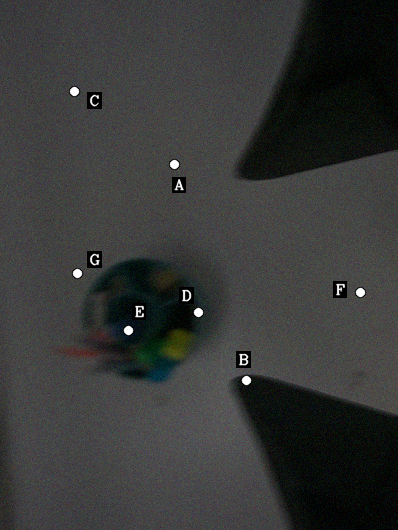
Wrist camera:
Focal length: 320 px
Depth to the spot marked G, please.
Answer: Approx. 52.5 centimeters.
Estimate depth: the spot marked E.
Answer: Approx. 34.9 centimeters.
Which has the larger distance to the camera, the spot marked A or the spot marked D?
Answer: The spot marked A.
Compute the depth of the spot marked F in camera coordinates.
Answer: Approx. 42.3 centimeters.
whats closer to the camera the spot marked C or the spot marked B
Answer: The spot marked B.
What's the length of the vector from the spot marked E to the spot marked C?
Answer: Approx. 45.4 centimeters.
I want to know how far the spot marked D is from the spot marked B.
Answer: Approx. 24.5 centimeters.
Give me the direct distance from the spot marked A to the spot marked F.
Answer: Approx. 32.5 centimeters.
